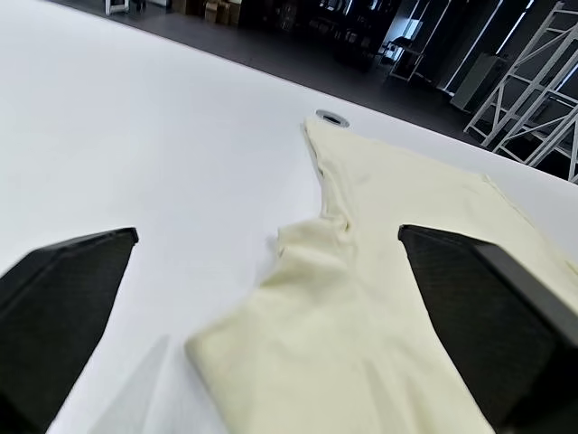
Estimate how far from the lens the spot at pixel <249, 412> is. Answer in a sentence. The z-distance from the camera to the spot at pixel <249, 412> is 4.4 in.
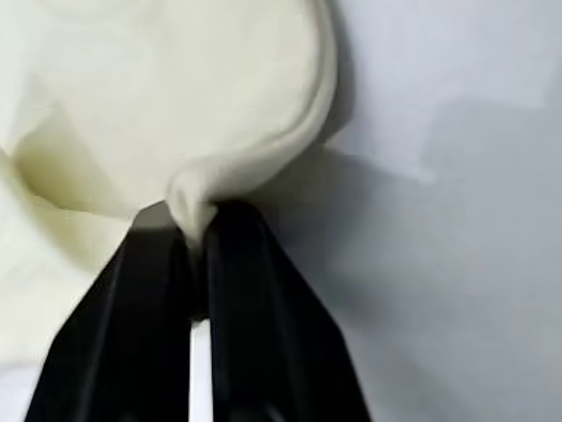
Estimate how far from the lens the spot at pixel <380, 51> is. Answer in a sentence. The z-distance from the camera to the spot at pixel <380, 51> is 3.1 in.
